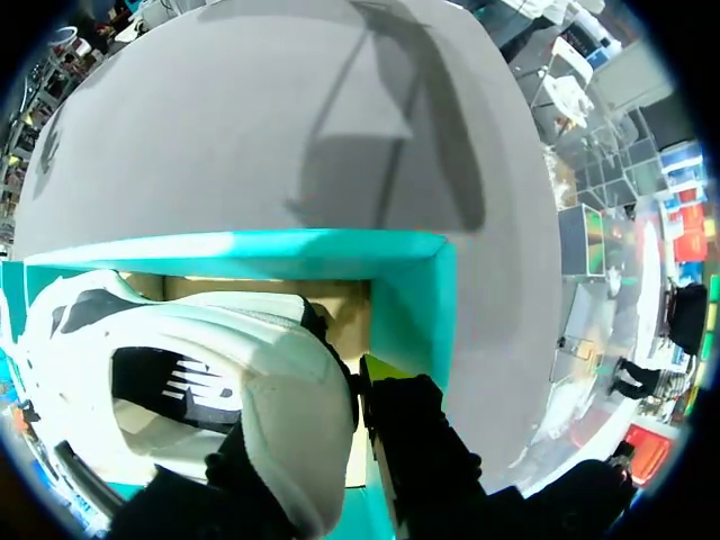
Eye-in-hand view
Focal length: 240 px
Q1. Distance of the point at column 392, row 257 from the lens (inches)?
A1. 3.1 in

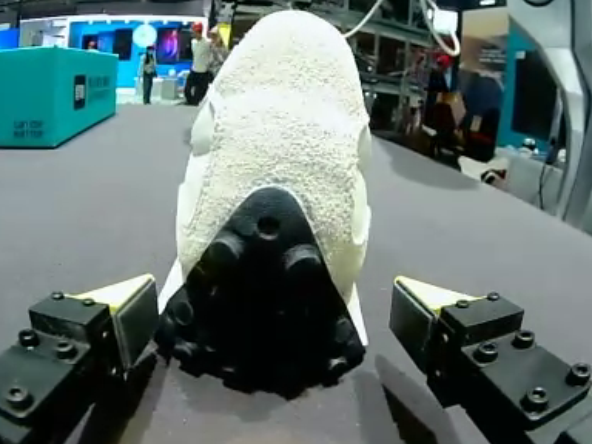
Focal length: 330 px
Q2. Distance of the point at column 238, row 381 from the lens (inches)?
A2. 4.5 in

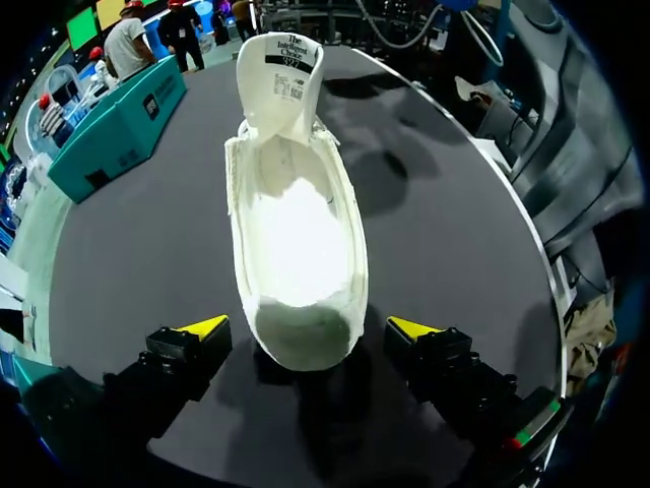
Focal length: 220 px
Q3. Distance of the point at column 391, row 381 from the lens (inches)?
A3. 6.1 in

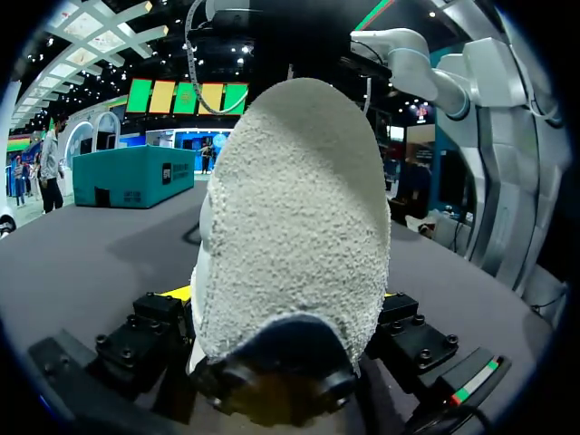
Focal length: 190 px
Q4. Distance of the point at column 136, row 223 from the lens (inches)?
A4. 10.3 in

